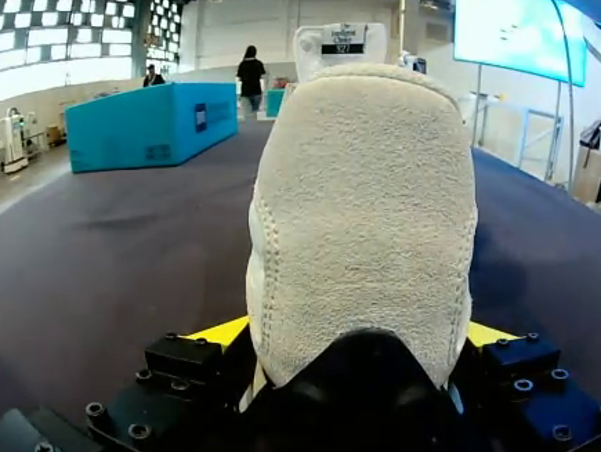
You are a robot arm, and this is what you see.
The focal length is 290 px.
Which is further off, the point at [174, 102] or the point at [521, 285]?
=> the point at [174, 102]
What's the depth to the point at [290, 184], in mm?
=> 74 millimetres
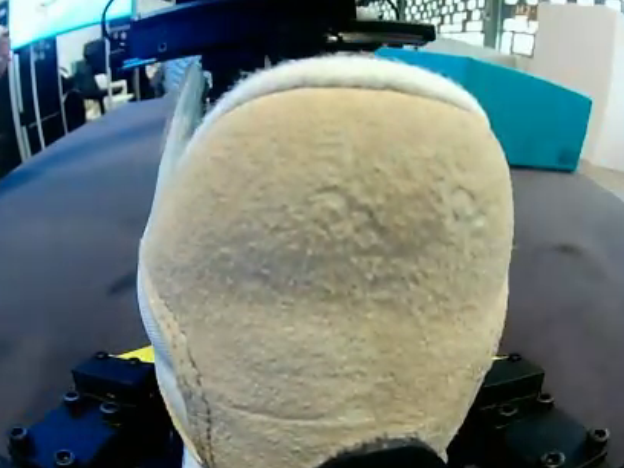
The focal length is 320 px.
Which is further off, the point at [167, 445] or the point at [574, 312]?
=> the point at [574, 312]
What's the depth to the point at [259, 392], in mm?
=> 50 millimetres
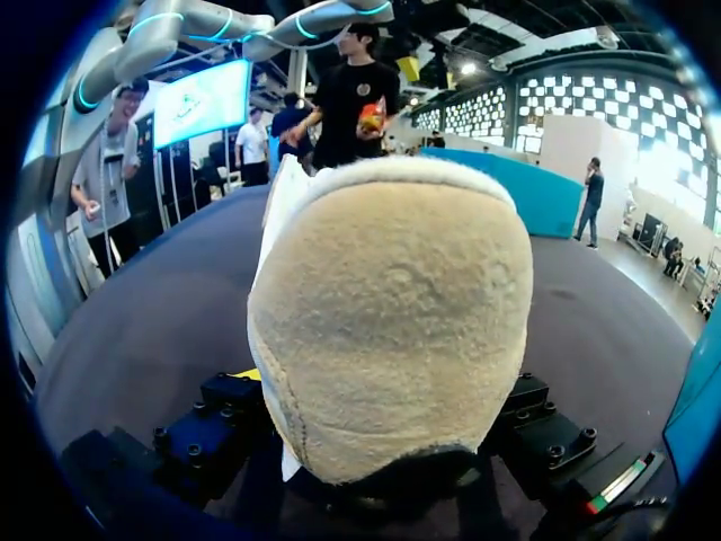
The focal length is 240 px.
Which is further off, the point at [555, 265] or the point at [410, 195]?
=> the point at [555, 265]
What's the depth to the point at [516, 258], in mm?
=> 44 millimetres
